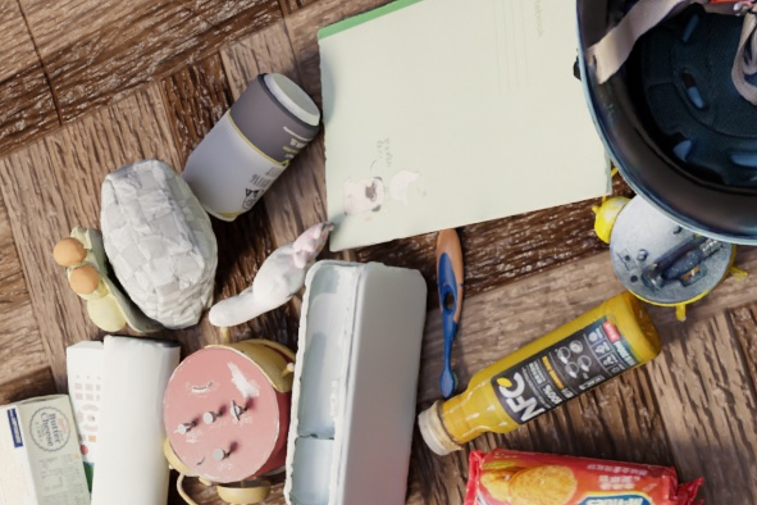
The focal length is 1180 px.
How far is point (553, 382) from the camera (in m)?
0.845
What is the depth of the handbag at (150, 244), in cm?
94.3
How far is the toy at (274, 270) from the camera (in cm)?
94.6
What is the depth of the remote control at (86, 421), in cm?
106.5
